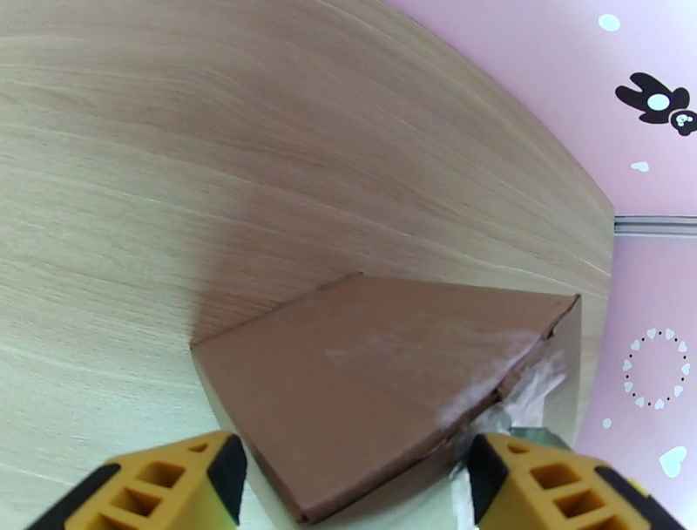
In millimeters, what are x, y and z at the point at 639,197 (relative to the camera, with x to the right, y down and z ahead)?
(545, -139, 512)

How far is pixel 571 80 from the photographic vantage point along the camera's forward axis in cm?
30.5

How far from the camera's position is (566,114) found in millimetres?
373

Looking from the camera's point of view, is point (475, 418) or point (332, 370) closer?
point (475, 418)

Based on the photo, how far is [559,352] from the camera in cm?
11.4

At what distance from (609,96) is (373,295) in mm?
374

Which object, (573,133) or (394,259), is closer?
(394,259)

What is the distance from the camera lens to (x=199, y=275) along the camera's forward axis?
203 mm

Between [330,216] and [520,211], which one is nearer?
[330,216]

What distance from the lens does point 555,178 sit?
1.405ft

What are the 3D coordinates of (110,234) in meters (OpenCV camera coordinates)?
(-0.138, -0.021, 0.172)

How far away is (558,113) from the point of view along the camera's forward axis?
378 mm

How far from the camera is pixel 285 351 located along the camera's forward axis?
15.3 cm

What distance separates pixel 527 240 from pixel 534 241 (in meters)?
0.02

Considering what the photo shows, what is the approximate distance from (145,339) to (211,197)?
0.308ft

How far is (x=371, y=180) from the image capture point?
0.873 ft

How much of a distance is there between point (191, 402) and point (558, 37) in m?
0.43
